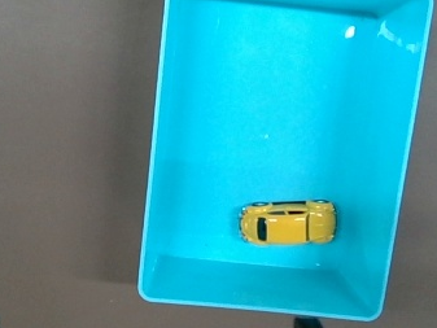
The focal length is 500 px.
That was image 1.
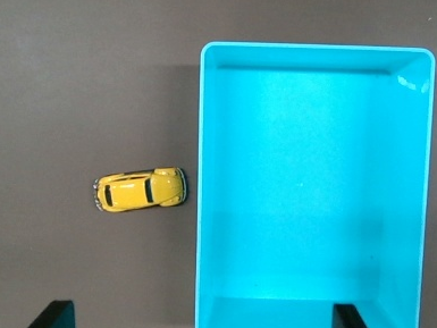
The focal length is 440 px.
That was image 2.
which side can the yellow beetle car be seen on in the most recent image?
left
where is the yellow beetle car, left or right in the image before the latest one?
right
